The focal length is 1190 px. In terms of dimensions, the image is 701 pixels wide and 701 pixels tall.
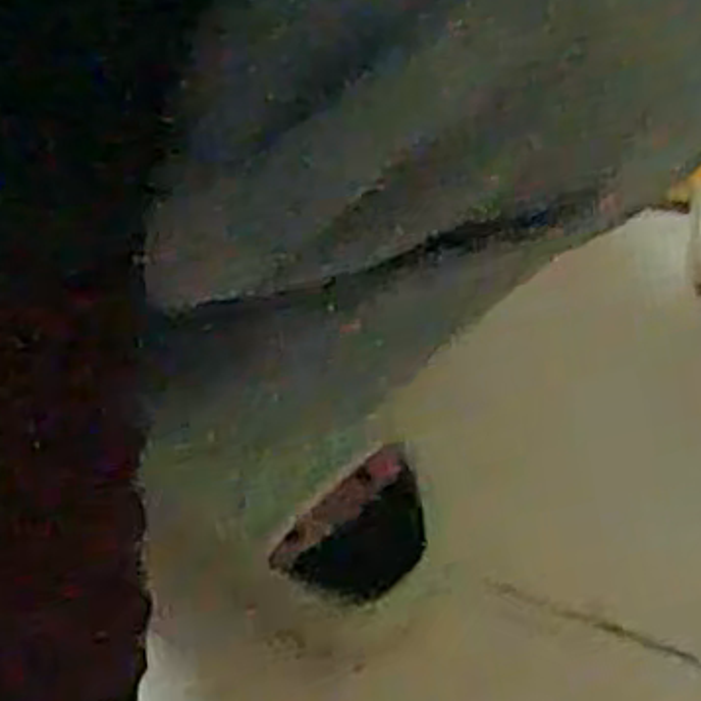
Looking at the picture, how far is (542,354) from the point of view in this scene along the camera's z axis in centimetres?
58.6

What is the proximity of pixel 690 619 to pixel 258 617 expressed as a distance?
0.655ft

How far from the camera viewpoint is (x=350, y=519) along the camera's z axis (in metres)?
0.538

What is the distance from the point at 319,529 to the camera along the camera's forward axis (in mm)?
532

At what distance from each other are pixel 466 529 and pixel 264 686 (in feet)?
0.373

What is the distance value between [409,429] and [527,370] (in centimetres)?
6.9

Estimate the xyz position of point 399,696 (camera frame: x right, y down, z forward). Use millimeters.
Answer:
(22, 151, 515)

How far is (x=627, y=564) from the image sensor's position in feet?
1.810

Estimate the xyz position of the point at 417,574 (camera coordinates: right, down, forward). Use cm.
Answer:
(3.1, 10.1, 53.5)

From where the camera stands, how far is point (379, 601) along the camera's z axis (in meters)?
0.530

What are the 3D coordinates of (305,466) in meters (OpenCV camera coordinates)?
(-0.019, 0.052, 0.533)

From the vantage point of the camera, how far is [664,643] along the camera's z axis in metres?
0.534

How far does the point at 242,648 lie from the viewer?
1.696 feet

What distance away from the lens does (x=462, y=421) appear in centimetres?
56.1

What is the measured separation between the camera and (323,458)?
0.534m

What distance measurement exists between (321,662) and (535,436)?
0.147 metres
